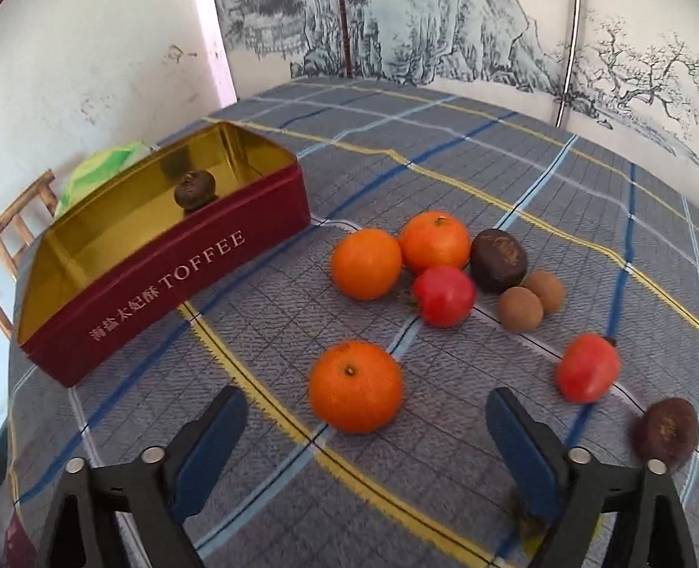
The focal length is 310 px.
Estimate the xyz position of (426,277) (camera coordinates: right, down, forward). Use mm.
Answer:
(37, -3, 148)

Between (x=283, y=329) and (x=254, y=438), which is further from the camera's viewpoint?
(x=283, y=329)

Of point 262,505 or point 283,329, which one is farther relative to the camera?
point 283,329

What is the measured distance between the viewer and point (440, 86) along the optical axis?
0.557 m

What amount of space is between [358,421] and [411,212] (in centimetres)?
15.7

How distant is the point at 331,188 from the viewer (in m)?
0.251

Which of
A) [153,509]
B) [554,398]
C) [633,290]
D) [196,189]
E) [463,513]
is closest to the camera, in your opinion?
[153,509]

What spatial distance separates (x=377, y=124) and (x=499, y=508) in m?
0.387

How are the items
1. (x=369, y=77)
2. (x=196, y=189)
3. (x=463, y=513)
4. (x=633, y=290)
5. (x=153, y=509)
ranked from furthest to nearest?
(x=369, y=77) > (x=196, y=189) > (x=633, y=290) > (x=463, y=513) > (x=153, y=509)

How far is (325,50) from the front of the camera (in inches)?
24.78

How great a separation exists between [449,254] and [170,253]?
0.510ft

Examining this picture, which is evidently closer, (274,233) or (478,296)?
(478,296)

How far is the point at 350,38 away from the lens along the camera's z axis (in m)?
0.572

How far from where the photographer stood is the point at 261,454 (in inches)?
4.73

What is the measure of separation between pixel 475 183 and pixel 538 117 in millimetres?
423

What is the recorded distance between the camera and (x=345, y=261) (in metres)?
0.157

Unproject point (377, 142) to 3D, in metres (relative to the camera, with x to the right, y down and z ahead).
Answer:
(0.028, -0.150, 0.309)

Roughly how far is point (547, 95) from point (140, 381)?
0.710m

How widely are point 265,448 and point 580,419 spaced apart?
0.493 ft

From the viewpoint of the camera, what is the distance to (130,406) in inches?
5.36

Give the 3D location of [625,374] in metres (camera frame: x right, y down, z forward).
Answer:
(0.156, 0.049, 0.121)

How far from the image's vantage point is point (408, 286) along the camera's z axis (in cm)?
17.6

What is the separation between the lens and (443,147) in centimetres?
29.5
